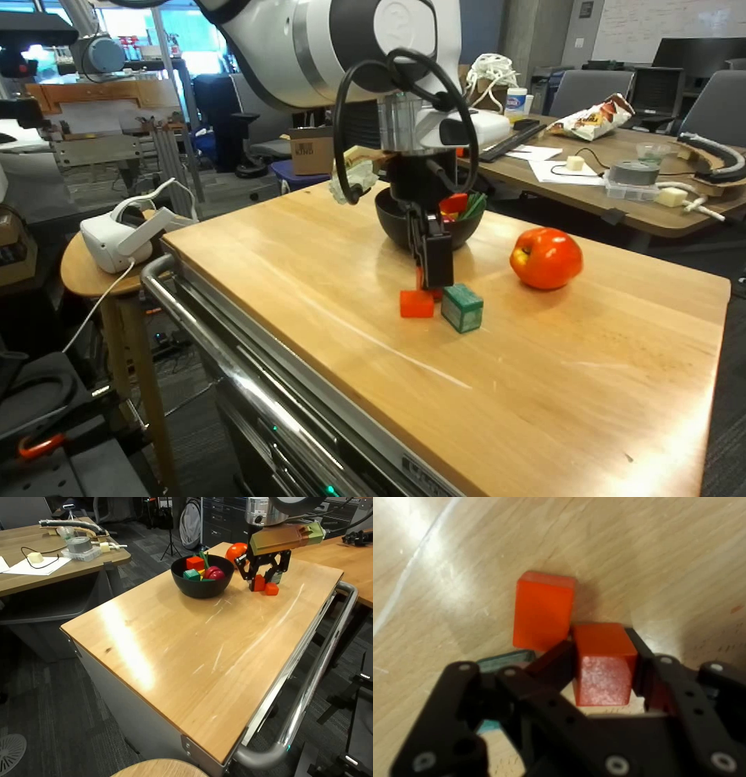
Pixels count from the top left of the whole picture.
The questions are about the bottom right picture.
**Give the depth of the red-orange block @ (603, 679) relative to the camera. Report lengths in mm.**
Looks like 141 millimeters.

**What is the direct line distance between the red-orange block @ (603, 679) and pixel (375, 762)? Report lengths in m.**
About 0.23 meters.

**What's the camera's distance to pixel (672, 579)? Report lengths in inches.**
6 inches or so.

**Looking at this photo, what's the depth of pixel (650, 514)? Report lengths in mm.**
It's about 140 millimeters away.

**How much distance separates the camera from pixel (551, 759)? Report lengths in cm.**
Its depth is about 8 centimeters.

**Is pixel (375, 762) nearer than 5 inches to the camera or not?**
nope

